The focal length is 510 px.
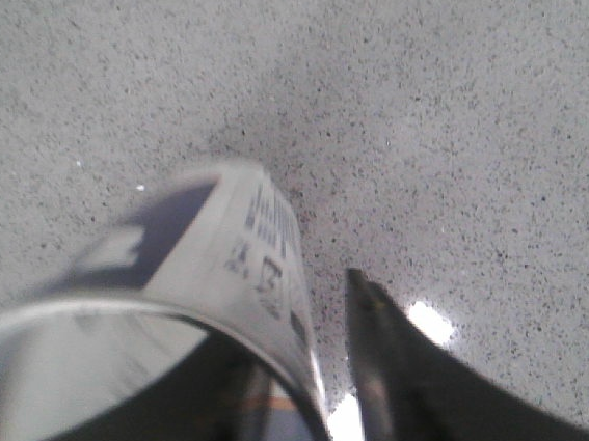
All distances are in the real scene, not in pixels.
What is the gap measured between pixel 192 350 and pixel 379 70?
0.887 ft

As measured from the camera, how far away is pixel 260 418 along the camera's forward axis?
0.284 ft

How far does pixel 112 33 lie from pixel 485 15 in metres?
0.242

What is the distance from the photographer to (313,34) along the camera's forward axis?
326 mm

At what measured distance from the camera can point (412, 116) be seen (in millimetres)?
314

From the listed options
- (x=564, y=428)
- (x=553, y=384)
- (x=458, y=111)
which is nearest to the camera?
(x=564, y=428)

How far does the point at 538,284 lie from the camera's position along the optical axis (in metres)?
0.296

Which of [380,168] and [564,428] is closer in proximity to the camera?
[564,428]

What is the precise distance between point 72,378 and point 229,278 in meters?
0.046

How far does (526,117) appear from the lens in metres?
0.311

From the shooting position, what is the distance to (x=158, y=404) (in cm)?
7.0

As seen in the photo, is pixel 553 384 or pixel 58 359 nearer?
pixel 58 359

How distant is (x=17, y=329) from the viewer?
0.492 ft

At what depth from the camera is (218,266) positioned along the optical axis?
0.138 m

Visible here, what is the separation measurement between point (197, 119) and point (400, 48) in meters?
0.137

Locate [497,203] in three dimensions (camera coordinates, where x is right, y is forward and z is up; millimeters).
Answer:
(122, 304, 10)

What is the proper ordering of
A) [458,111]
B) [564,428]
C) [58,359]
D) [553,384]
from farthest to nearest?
[458,111] → [553,384] → [58,359] → [564,428]

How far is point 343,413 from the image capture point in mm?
291

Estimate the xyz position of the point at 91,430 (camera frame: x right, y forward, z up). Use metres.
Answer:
(-0.025, 0.066, -0.026)

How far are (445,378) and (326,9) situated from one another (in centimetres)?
29.6

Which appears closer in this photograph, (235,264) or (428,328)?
(235,264)

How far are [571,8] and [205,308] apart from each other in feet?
1.082

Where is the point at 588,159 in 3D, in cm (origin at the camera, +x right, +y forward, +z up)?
(17.8, 30.5, 3.7)
